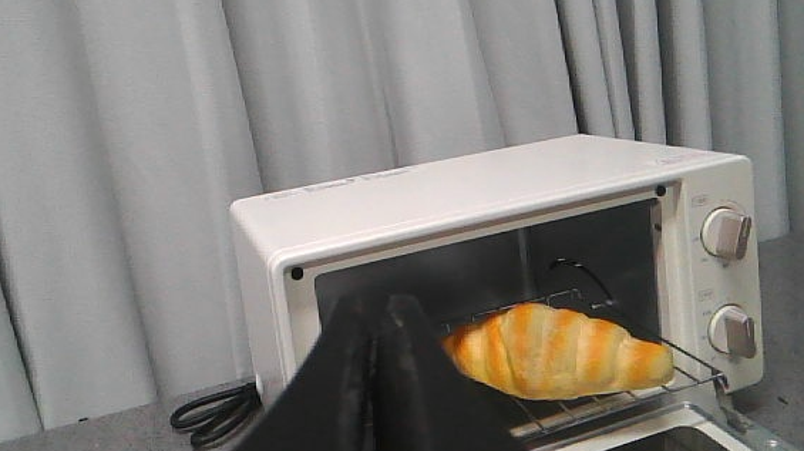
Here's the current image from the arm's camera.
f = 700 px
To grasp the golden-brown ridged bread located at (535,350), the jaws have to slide right.
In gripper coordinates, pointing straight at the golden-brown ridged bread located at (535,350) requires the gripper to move down.
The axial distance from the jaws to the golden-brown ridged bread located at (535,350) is 28.1cm.
